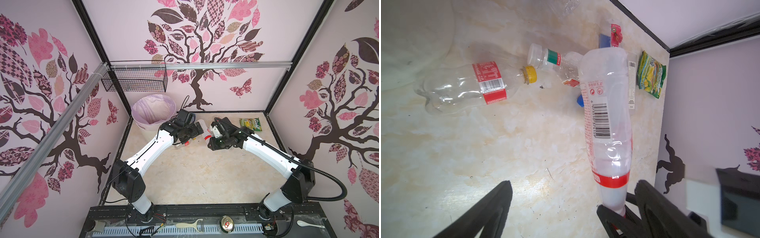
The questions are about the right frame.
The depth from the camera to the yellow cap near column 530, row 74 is 24.4 centimetres.
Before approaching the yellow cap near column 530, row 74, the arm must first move 7.5 centimetres to the left and 3.7 centimetres up.
